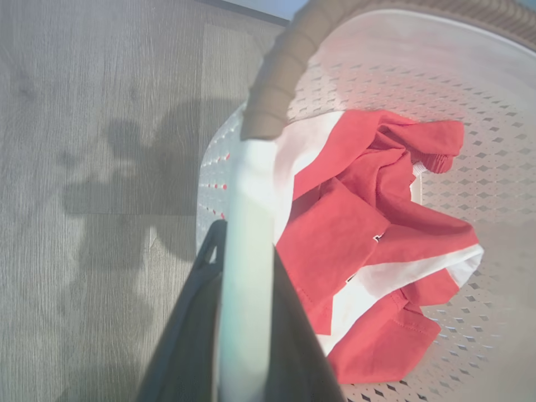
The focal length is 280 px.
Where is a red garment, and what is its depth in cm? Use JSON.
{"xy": [360, 233], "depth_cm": 17.1}
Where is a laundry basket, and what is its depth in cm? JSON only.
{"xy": [469, 62], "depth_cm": 14.2}
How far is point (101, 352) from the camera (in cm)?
39.2
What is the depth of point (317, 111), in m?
0.185
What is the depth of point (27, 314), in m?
0.360
